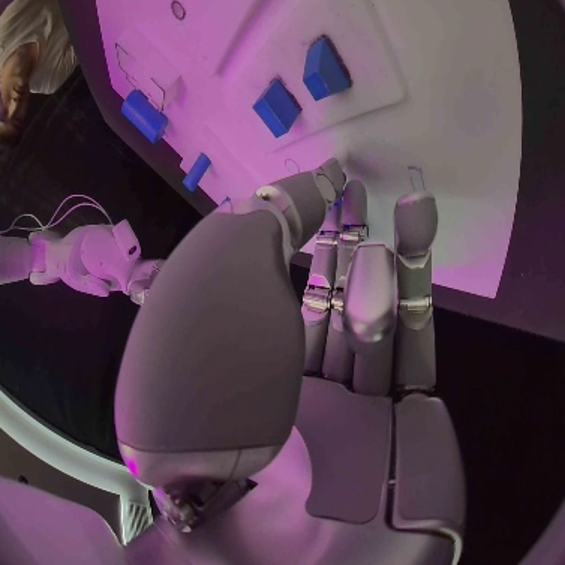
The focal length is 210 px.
The spot at 107,283 lies at roughly 11.0 inches from the camera.
Between the spot at 387,140 and the spot at 447,108, the lens is nearest to the spot at 447,108.
The distance between the camera and the spot at 275,161 comes out to 6.6 inches.
The estimated depth of the spot at 258,65 from the camera is 3.4 inches.
The camera sees the spot at 376,189 at a depth of 5.0 inches.
